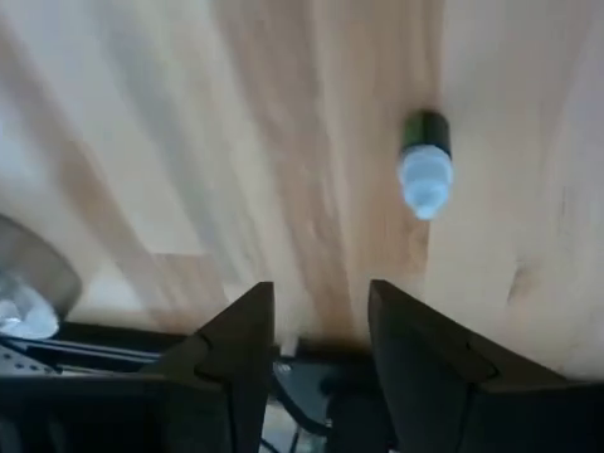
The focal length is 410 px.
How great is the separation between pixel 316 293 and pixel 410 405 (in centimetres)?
20.1

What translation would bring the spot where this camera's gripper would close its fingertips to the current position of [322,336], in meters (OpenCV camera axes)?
(0.010, 0.067, 0.212)

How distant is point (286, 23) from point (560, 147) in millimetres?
119

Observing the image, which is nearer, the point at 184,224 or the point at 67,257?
the point at 184,224

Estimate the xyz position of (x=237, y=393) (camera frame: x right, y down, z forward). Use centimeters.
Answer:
(-1.0, 2.6, 6.2)

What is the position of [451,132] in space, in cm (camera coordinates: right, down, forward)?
(6.1, -3.9, 17.0)

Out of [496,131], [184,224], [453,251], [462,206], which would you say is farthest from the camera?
[184,224]

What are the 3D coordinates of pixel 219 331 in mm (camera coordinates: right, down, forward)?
(-15, 19, 75)

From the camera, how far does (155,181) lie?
0.229m

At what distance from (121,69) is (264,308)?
5.69 inches

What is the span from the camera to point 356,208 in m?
0.213

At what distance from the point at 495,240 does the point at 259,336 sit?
0.556ft

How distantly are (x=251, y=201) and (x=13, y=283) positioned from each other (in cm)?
19.9

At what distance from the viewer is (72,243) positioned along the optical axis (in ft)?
0.972

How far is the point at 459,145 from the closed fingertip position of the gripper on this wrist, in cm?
10.3

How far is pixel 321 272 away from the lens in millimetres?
260

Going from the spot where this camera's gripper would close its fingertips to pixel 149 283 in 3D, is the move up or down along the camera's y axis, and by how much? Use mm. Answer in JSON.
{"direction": "down", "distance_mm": 25}

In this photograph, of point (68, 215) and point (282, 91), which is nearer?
point (282, 91)

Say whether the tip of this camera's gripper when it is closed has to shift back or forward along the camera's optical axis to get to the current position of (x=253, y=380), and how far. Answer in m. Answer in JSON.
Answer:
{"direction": "back", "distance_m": 0.035}

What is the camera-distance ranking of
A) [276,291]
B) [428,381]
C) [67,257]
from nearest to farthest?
1. [428,381]
2. [276,291]
3. [67,257]

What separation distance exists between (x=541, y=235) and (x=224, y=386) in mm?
195

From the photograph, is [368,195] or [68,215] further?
[68,215]

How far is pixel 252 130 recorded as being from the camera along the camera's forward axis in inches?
7.42

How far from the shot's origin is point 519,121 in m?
0.161

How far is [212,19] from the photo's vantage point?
0.154 m

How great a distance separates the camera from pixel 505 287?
0.236 metres

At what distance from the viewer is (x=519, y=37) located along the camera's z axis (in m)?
0.139
